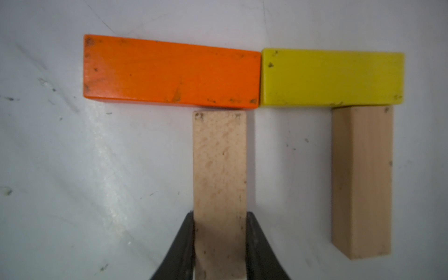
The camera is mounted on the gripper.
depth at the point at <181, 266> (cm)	7
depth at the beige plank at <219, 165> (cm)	8
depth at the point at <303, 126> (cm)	10
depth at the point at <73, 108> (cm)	9
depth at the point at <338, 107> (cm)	10
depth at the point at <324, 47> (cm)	10
